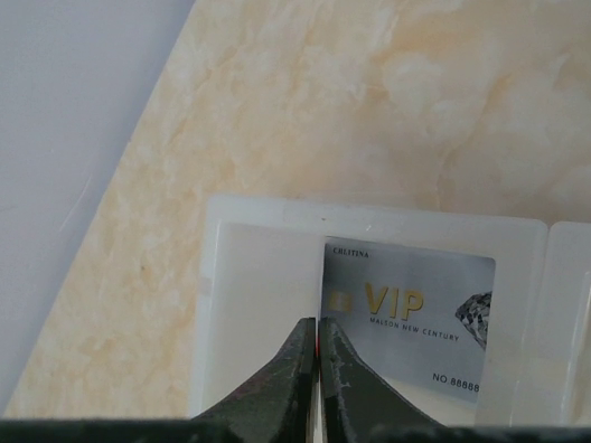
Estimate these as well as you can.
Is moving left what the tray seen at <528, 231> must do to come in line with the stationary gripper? Yep
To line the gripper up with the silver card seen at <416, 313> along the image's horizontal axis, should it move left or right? Right
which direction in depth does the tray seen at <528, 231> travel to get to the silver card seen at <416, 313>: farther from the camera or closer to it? Farther
